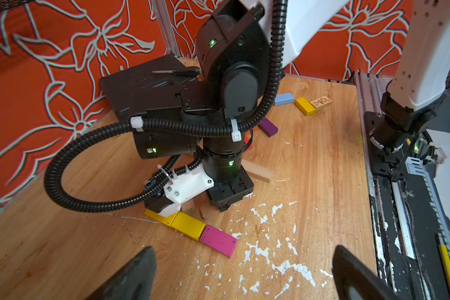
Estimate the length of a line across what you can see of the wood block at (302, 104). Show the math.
Physical size ≈ 6.4 cm
Edge pixels: (297, 98), (312, 114)
Size in pixels = √((312 - 297)² + (114 - 98)²) = 22 px
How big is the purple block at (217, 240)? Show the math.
Physical size ≈ 6.3 cm
Edge pixels: (202, 232), (234, 249)
Size in pixels = √((234 - 202)² + (249 - 232)²) = 36 px
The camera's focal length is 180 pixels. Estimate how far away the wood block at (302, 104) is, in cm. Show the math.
Depth = focal length · physical size / size in pixels = 180 · 6.4 / 22 = 52.4 cm
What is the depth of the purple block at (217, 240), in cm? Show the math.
Depth = focal length · physical size / size in pixels = 180 · 6.3 / 36 = 31.5 cm
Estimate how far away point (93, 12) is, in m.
0.475
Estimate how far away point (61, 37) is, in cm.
42.2
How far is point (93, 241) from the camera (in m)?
0.324
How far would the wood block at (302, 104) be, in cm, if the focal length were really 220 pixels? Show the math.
Depth = focal length · physical size / size in pixels = 220 · 6.4 / 22 = 64.0 cm
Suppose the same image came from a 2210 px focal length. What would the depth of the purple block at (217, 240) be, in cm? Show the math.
Depth = focal length · physical size / size in pixels = 2210 · 6.3 / 36 = 386.8 cm
